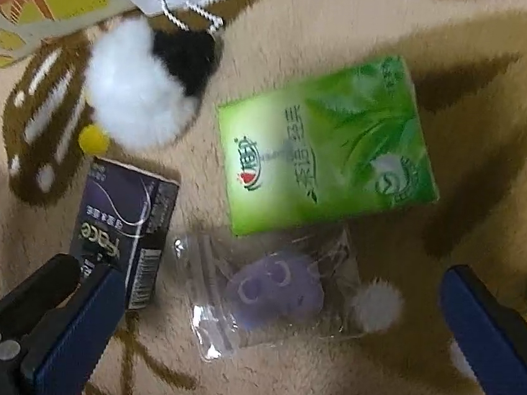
Operator: i need the depth for the box at (127,205)
Answer in cm.
Robot: roughly 15.8 cm
Operator: What's the actual width across the green tissue pack at (334,146) (cm)?
Robot: roughly 4.9 cm
Operator: How far is the small purple plush at (279,286) to the green tissue pack at (334,146) (cm)?
Robot: roughly 6.0 cm
Operator: Guess how far the green tissue pack at (334,146) is from the lens. Answer in cm.
Robot: roughly 12.6 cm
Operator: How long would the green tissue pack at (334,146) be if I held it up to a ruler (cm)?
Robot: roughly 7.0 cm
